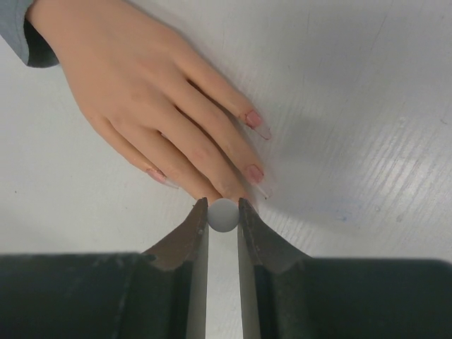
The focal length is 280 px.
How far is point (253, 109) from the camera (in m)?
0.163
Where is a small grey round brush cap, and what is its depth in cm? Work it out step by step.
Location: (224, 216)
Opposite edges: (223, 198), (223, 232)
Apparent size = 232 - 198 = 34 px
Physical size: about 1.6 cm
Depth = focal length * physical size / apparent size = 280 * 1.6 / 34 = 13.2 cm
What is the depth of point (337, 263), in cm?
3.5
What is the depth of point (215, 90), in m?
0.158
